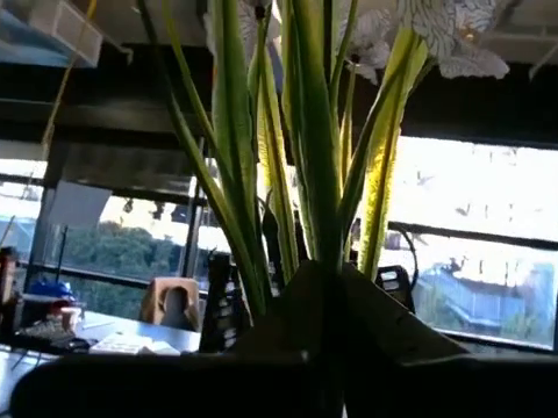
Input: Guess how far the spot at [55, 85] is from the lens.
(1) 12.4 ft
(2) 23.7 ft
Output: 1
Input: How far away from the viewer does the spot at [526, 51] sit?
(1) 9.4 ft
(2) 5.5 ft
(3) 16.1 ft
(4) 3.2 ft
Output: 1
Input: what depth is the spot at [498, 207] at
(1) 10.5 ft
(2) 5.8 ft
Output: 1
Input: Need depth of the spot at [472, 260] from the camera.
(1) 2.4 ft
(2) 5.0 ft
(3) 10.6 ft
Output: 3
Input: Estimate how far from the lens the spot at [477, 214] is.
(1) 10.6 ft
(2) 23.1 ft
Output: 1
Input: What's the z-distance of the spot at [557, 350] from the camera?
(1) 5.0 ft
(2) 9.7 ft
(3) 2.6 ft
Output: 2
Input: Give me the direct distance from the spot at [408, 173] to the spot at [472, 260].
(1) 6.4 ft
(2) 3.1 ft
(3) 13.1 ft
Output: 2
